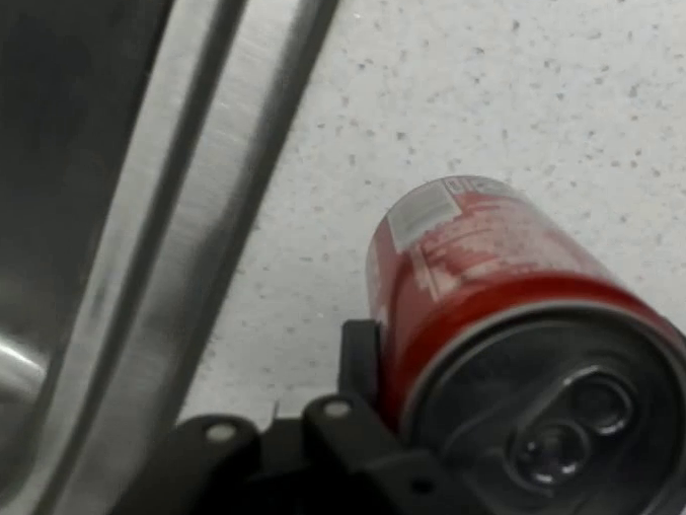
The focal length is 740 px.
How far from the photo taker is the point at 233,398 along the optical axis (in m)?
0.30

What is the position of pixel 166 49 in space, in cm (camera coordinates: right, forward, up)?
(-6.1, 26.2, 7.2)

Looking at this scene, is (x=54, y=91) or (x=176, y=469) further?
(x=54, y=91)

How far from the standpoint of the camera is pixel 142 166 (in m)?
0.27

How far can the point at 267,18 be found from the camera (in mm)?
252

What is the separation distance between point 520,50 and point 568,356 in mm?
155

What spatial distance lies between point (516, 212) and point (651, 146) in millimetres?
116

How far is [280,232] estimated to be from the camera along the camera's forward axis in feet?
0.91

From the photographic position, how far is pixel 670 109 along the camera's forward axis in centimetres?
26.0

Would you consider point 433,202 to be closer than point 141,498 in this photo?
No

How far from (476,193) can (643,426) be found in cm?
7.8

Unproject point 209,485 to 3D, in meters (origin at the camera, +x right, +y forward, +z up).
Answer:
(-0.019, 0.104, -0.032)

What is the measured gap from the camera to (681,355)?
0.424 feet

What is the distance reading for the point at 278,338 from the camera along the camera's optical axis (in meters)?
0.29

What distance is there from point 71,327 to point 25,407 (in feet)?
0.45

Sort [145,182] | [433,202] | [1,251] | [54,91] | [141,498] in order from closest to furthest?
1. [141,498]
2. [433,202]
3. [145,182]
4. [54,91]
5. [1,251]

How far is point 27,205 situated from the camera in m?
0.41

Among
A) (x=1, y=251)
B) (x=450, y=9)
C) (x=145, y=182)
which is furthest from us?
(x=1, y=251)

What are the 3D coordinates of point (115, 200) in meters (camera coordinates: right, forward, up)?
(-0.085, 0.280, 0.021)

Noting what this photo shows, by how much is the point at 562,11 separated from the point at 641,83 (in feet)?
0.12

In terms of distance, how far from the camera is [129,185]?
27.7cm

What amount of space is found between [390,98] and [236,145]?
0.06 meters

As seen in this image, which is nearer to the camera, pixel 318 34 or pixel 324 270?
pixel 318 34
